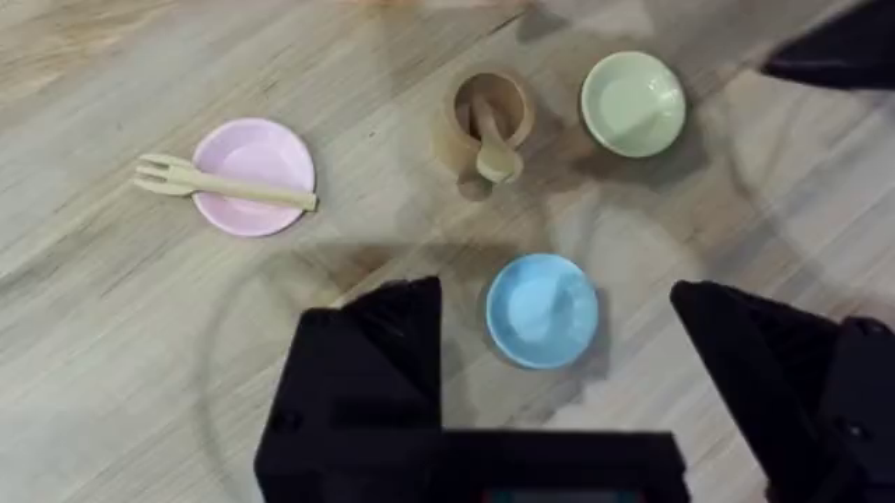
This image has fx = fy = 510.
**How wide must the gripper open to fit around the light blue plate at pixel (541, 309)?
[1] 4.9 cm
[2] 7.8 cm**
2

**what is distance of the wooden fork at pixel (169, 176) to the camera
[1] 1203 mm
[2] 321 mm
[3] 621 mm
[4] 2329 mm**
2

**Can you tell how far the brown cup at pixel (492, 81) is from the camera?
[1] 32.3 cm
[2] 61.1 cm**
1

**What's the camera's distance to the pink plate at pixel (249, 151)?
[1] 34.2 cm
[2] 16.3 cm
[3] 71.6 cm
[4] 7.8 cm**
1

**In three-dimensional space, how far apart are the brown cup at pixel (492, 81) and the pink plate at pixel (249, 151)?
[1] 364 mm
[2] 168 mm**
2

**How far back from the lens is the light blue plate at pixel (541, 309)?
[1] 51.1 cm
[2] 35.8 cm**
2

